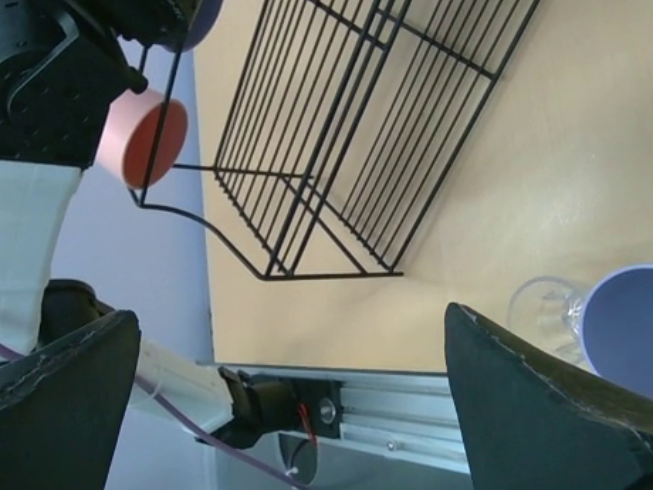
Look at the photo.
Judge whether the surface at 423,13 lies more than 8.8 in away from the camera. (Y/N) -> Y.
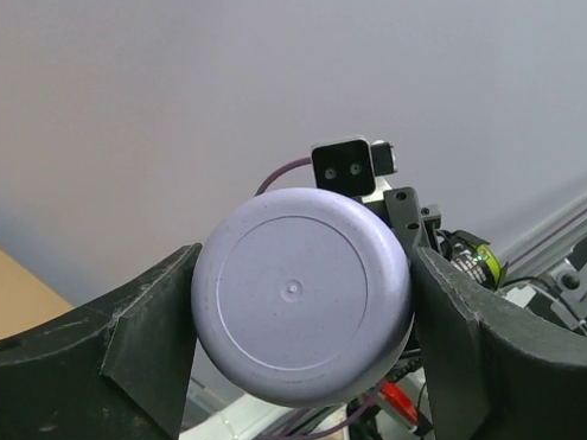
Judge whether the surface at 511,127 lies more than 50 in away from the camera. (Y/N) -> N.
